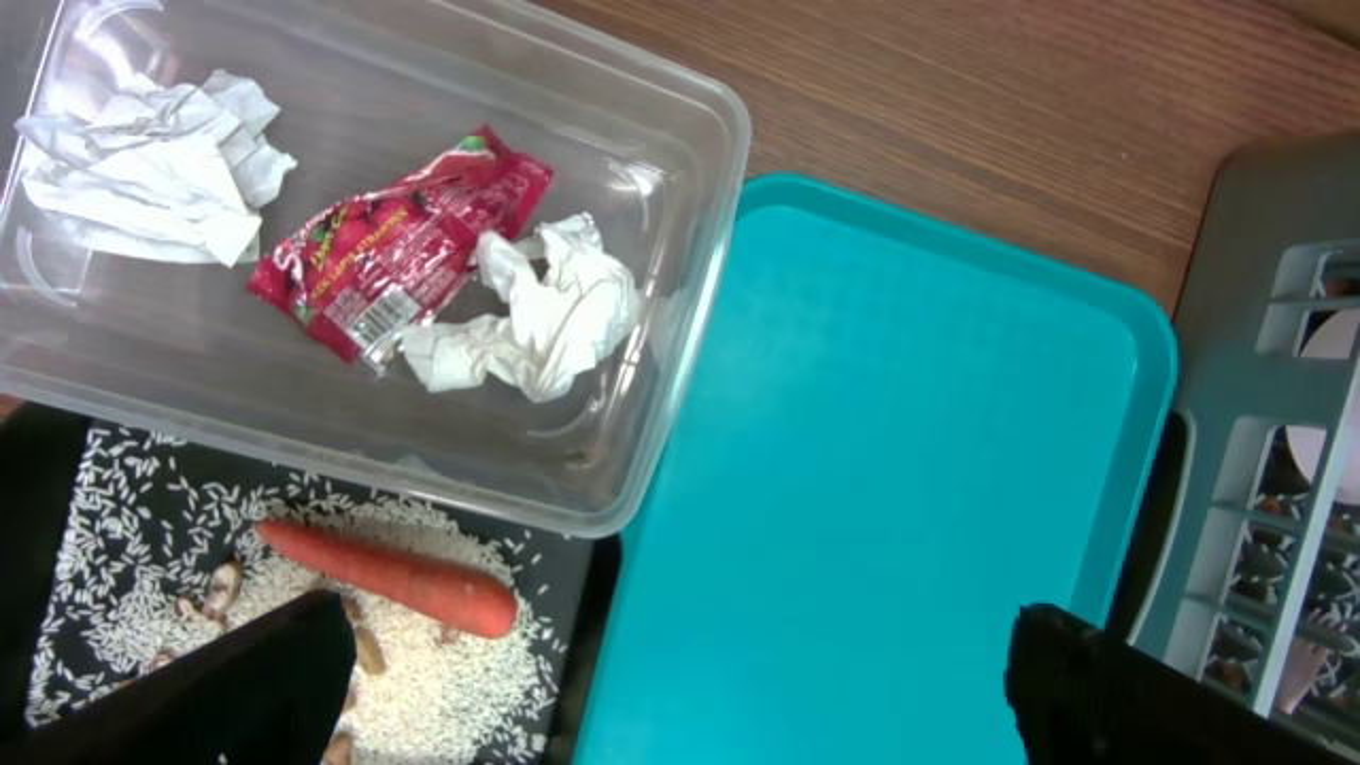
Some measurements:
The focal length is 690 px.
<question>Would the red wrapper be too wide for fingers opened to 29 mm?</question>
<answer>yes</answer>
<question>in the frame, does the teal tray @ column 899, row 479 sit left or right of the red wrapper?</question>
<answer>right</answer>
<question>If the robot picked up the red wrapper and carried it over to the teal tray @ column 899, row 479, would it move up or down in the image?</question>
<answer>down</answer>
